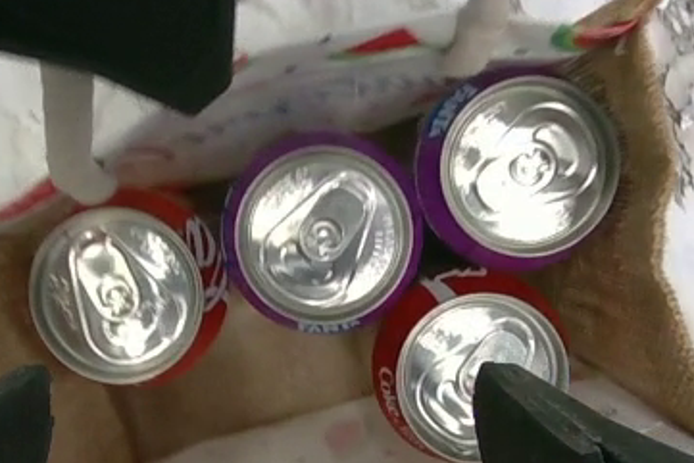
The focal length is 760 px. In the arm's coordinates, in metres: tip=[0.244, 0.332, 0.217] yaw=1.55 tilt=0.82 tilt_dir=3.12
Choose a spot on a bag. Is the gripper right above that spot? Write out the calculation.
Bag: at (641, 269)
Going straight down, the gripper lands at: (272, 324)
Gap right in the image: about 0.103 m
Gap up in the image: about 0.017 m
Image right, in the arm's axes = (cos(yaw), sin(yaw)) = (cos(1.55), sin(1.55)) = (0.021, 1.000)
Image up, in the arm's axes = (-sin(yaw), cos(yaw)) = (-1.000, 0.021)
Move = gap right * image right + gap up * image up = 0.103 * (0.021, 1.000) + 0.017 * (-1.000, 0.021) = (-0.015, 0.103) m
Goal = tip + move = (0.244, 0.332) + (-0.015, 0.103) = (0.229, 0.435) m
Length of the move = sqrt((-0.015)^2 + 0.103^2) = 0.104 m
Lined up (within 0.02 m)? 0.104 >= 0.02, so no
